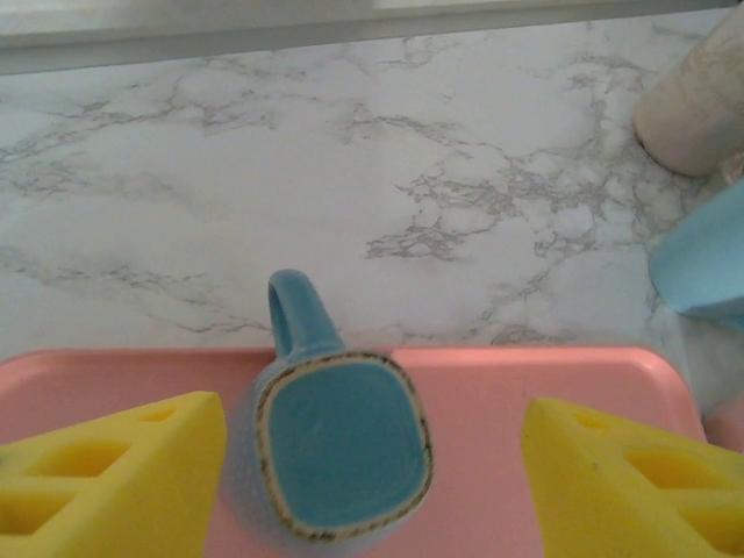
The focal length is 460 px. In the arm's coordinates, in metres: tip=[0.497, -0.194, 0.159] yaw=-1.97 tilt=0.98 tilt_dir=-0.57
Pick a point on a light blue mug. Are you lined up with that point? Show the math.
Light blue mug: pixel (329, 462)
Spot straight below the gripper: (342, 436)
Gap right in the picture ≈ -0.002 m
Gap up in the picture ≈ -0.007 m
Picture right, in the arm's axes = (cos(yaw), sin(yaw)) = (cos(-1.97), sin(-1.97)) = (-0.389, -0.921)
Picture up, in the arm's axes = (-sin(yaw), cos(yaw)) = (0.921, -0.389)
Move = gap right × picture right + gap up × picture up = -0.002 × (-0.389, -0.921) + (-0.007) × (0.921, -0.389) = (-0.006, 0.005) m
Target = tip + move = (0.497, -0.194) + (-0.006, 0.005) = (0.491, -0.189) m
Length of the move = √((-0.006)² + 0.005²) = 0.008 m
Lined up (within 0.02 m)? 0.008 < 0.02, so yes
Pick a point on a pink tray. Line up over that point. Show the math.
Pink tray: pixel (477, 514)
Spot straight below the gripper: (342, 436)
Gap right in the picture ≈ 0.091 m
Gap up in the picture ≈ -0.025 m
Picture right, in the arm's axes = (cos(yaw), sin(yaw)) = (cos(-1.97), sin(-1.97)) = (-0.389, -0.921)
Picture up, in the arm's axes = (-sin(yaw), cos(yaw)) = (0.921, -0.389)
Move = gap right × picture right + gap up × picture up = 0.091 × (-0.389, -0.921) + (-0.025) × (0.921, -0.389) = (-0.058, -0.074) m
Target = tip + move = (0.497, -0.194) + (-0.058, -0.074) = (0.439, -0.268) m
Length of the move = √((-0.058)² + (-0.074)²) = 0.094 m
Lined up already (within 0.02 m)? 0.094 ≥ 0.02, so no
